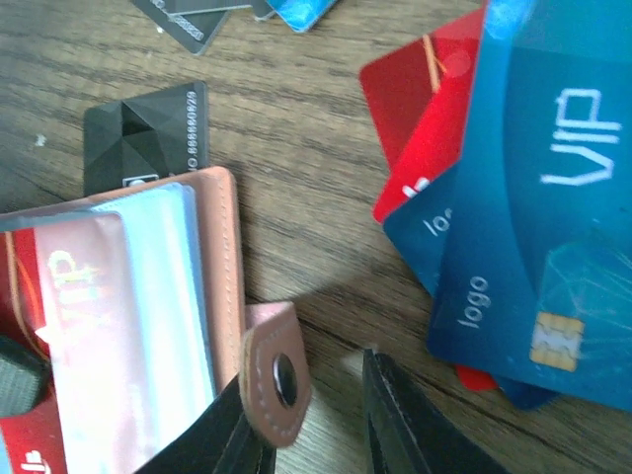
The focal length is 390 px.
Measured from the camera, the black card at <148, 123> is 0.13 m away.
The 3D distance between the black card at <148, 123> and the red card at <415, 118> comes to 0.09 m.
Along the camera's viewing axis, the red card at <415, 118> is 0.10 m out.
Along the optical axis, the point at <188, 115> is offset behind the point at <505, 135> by 0.04 m.
